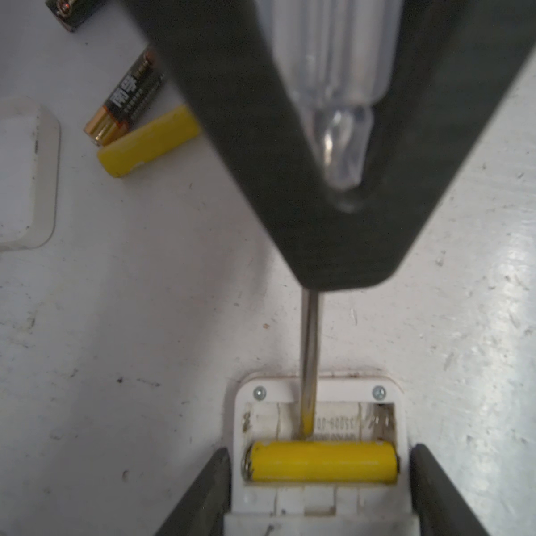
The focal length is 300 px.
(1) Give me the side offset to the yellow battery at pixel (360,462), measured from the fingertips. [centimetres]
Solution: Measured sideways from the fingers, the position of the yellow battery at pixel (360,462) is 1.6 centimetres right.
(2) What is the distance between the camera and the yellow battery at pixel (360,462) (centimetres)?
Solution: Relative to the camera, the yellow battery at pixel (360,462) sits at a depth of 8.6 centimetres.
